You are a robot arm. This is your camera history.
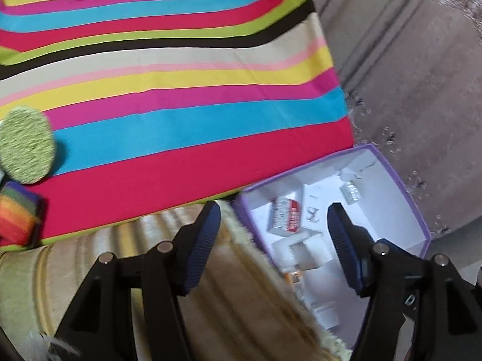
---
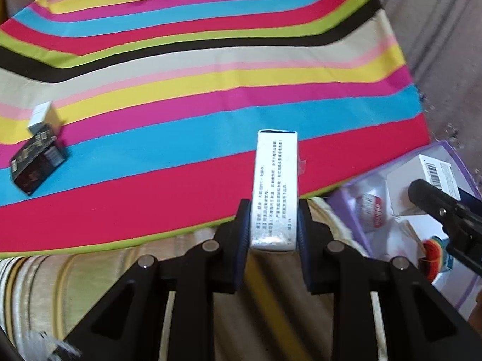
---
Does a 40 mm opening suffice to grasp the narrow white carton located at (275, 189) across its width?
Yes
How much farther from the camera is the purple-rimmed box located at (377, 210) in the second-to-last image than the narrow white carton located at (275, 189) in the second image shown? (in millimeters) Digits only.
306
